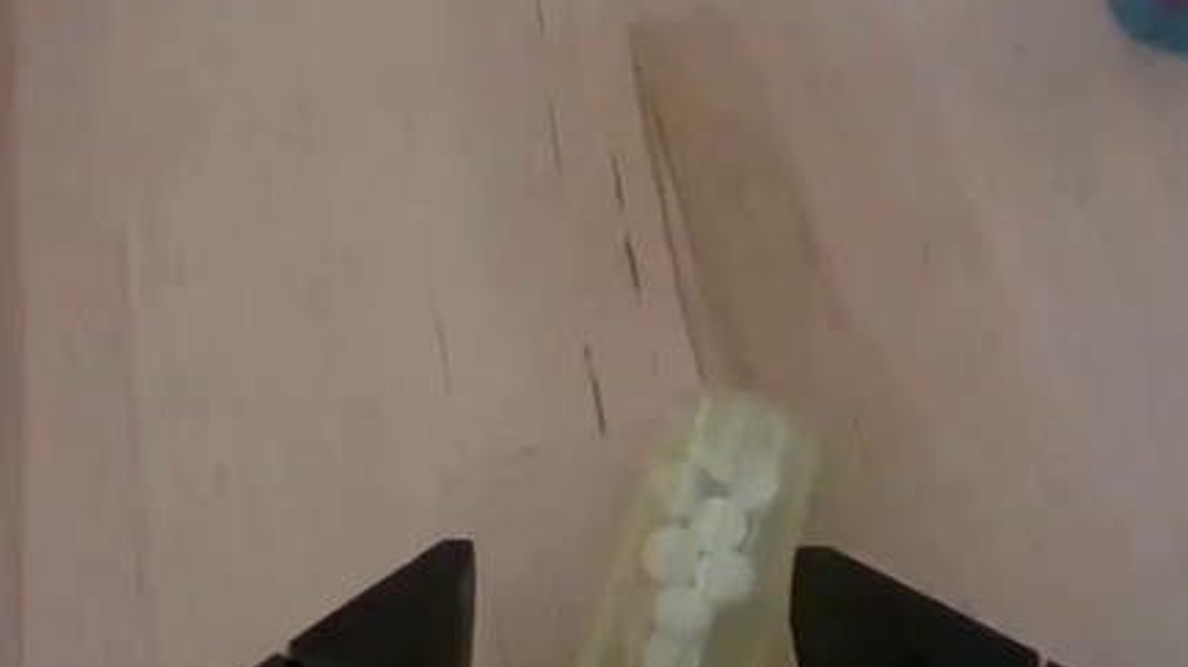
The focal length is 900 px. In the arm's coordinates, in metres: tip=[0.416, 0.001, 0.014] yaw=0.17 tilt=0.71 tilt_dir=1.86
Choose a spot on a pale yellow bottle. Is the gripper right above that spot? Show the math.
Pale yellow bottle: at (693, 640)
Spot straight below the gripper: (653, 618)
Offset right in the picture ≈ 0.006 m
Offset up in the picture ≈ -0.003 m
Picture right, in the arm's axes = (cos(yaw), sin(yaw)) = (cos(0.17), sin(0.17)) = (0.986, 0.169)
Picture up, in the arm's axes = (-sin(yaw), cos(yaw)) = (-0.169, 0.986)
Move = offset right × picture right + offset up × picture up = 0.006 × (0.986, 0.169) + (-0.003) × (-0.169, 0.986) = (0.006, -0.002) m
Goal = tip + move = (0.416, 0.001) + (0.006, -0.002) = (0.422, -0.001) m
Distance to move = √(0.006² + (-0.002)²) = 0.006 m
Lined up (within 0.02 m)? 0.006 < 0.02, so yes
